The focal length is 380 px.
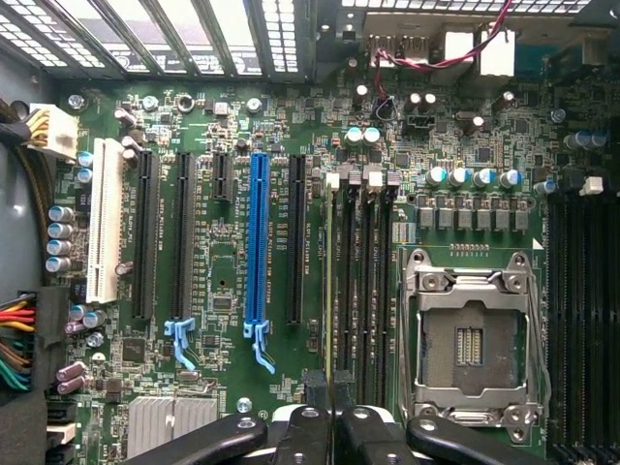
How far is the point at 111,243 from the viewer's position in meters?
0.205

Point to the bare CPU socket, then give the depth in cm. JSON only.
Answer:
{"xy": [467, 343], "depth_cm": 20.7}

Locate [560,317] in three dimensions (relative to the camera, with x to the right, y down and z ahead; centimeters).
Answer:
(13.9, 4.4, 20.8)

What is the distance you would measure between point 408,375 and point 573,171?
145 millimetres

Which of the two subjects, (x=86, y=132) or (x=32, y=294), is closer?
(x=32, y=294)

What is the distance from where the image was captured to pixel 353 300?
0.209 meters

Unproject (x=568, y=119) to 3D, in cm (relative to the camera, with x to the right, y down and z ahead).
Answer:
(14.8, -6.7, 21.6)

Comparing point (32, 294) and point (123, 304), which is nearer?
point (32, 294)

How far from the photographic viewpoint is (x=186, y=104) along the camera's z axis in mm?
215

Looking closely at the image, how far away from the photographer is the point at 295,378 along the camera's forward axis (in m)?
0.210

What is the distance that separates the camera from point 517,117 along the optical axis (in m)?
0.216

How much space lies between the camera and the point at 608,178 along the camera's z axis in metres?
0.199

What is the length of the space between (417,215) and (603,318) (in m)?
0.117

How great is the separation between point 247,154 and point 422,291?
0.402ft

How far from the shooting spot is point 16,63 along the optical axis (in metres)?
0.194

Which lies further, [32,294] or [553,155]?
[553,155]

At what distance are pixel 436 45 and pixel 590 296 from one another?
0.161 metres

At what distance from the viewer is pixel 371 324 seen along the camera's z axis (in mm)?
209
